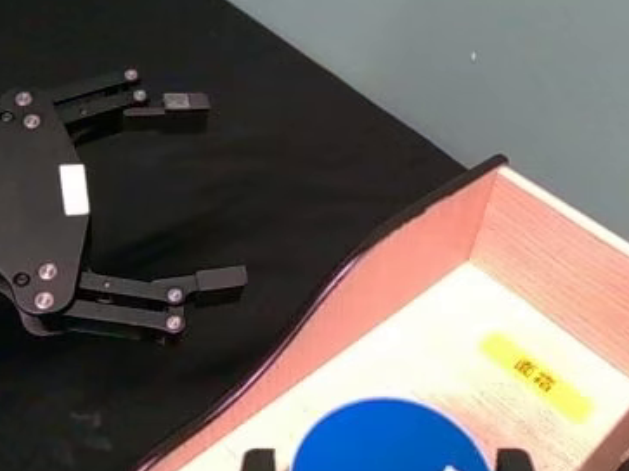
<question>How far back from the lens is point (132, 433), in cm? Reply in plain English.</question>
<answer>Measured from the camera, point (132, 433) is 32.9 cm away.</answer>
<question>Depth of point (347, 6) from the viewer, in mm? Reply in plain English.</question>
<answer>The camera is separated from point (347, 6) by 554 mm.</answer>
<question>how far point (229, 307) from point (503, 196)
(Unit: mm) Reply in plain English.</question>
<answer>The actual distance between point (229, 307) and point (503, 196) is close to 179 mm.</answer>
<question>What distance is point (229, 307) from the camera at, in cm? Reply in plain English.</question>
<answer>The distance from the camera to point (229, 307) is 39.3 cm.</answer>
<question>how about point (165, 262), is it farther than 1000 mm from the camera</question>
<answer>No</answer>
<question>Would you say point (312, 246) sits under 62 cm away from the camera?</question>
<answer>Yes</answer>
